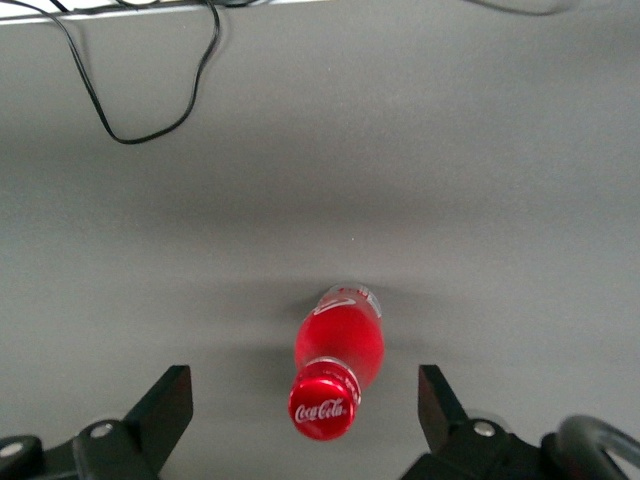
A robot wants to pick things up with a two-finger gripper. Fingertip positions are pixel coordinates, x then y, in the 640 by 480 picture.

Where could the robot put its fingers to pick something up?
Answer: [[277, 363], [383, 391]]

